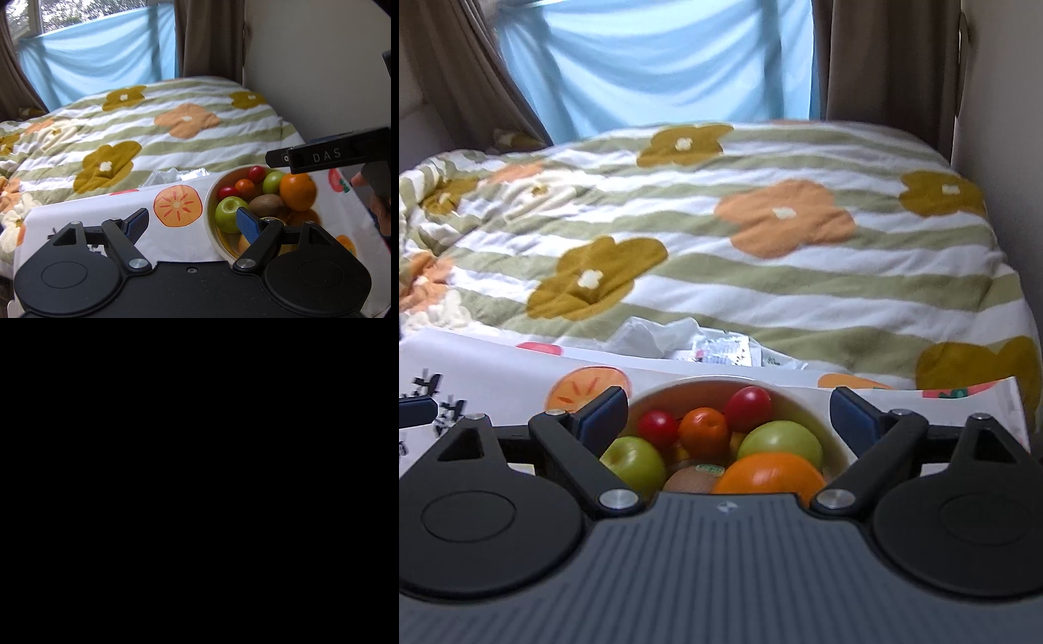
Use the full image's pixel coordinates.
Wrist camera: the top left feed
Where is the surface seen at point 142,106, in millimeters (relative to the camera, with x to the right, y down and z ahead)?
(-264, -326, 893)

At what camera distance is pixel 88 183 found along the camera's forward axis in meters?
0.577

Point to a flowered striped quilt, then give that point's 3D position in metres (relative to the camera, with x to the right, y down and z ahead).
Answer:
[147, 127], at (-0.199, -0.182, 0.762)

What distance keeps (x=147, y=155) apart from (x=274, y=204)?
50.3 cm

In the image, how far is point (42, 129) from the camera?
76.1cm

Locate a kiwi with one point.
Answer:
(266, 205)

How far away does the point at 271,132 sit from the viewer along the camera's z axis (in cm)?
71.9

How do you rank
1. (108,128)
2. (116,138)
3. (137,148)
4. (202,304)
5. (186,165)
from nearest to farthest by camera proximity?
(202,304) → (186,165) → (137,148) → (116,138) → (108,128)

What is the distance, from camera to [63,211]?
0.932ft

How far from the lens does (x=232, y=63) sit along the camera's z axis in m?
1.247

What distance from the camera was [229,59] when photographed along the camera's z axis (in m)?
1.222

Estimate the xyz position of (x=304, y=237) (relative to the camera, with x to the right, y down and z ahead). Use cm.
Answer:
(5.6, 3.4, 7.5)

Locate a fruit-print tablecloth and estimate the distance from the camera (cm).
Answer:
(137, 201), 30.9 cm

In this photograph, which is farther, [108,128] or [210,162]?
[108,128]

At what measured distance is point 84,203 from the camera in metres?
0.304

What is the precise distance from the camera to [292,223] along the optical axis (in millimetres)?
224

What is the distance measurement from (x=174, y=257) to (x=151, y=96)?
922 mm

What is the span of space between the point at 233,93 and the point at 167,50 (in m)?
0.709

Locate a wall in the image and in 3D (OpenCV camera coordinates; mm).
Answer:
(317, 73), at (613, -468, 641)

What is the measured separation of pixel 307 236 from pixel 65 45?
1.619m

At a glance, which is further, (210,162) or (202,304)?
(210,162)
